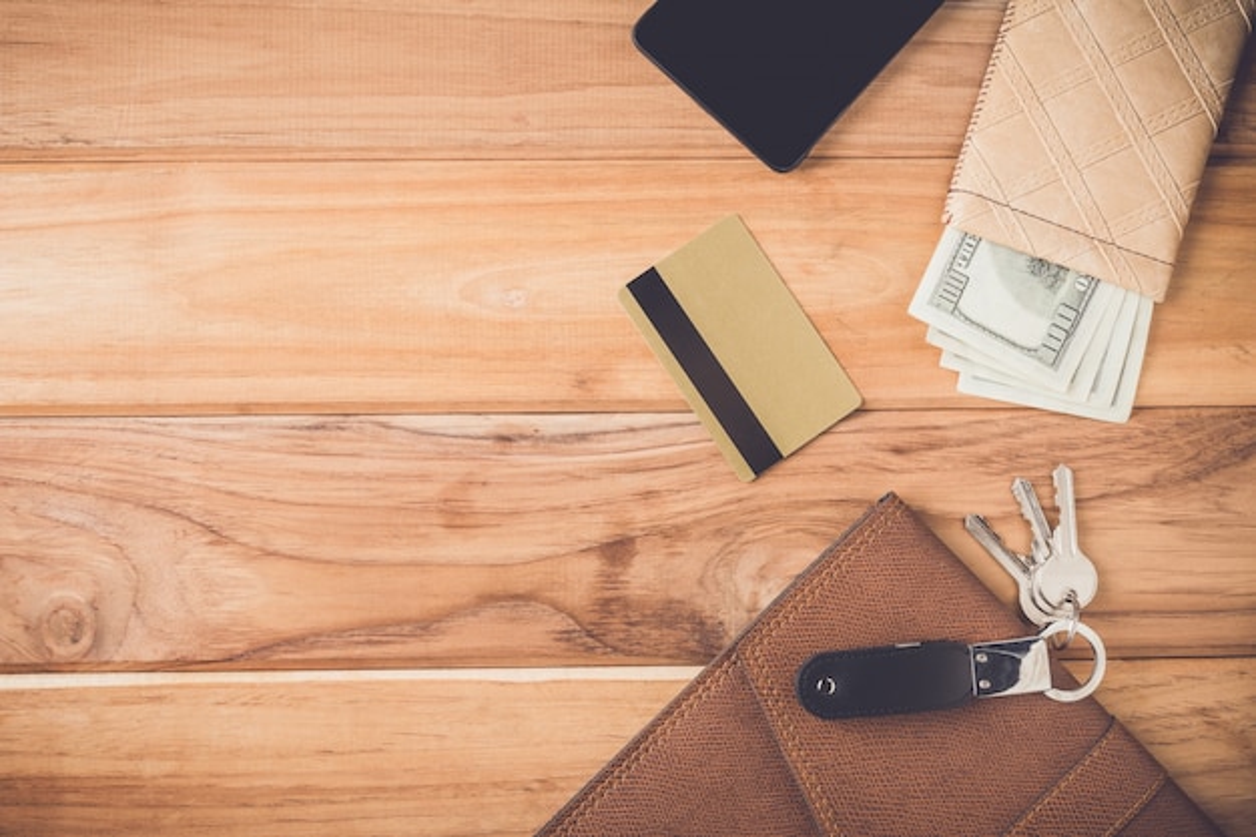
Q: Tell me how long the metal clasp on key holder at (x=1032, y=665) is, end to end. Measure in mm.
A: 47 millimeters
Q: Find the true width of the key ring. Measure in mm.
A: 31 millimeters
Q: Roughly how long would you say the gold credit card is, in mm?
A: 89 millimeters
Q: Is the black leather key holder at (x=937, y=675) small enough across to fit a 10 millimeters opening? Return a boolean.
A: false
Q: I'm curious how wide the metal clasp on key holder at (x=1032, y=665) is. Measure in mm.
A: 20 millimeters
